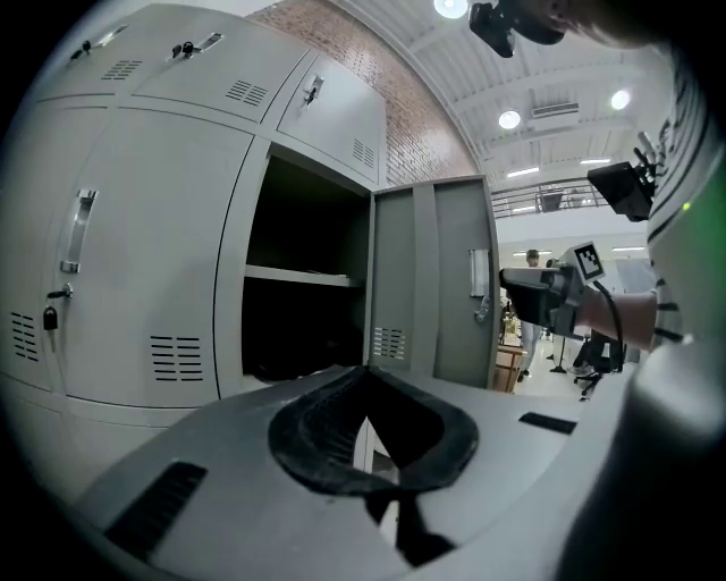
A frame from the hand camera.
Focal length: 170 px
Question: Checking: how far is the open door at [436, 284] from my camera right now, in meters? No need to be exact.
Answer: Depth: 0.30 m.

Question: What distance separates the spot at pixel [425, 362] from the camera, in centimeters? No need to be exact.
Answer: Close to 30 cm.

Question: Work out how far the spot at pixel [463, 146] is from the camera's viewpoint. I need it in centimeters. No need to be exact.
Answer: That's 290 cm.

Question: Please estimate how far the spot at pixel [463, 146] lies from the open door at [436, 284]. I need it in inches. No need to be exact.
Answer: Around 182 in, point to point.

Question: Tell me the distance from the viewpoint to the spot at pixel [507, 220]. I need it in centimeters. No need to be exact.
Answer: 341 cm from the camera.

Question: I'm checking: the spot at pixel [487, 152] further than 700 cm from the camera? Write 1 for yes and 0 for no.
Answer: 0

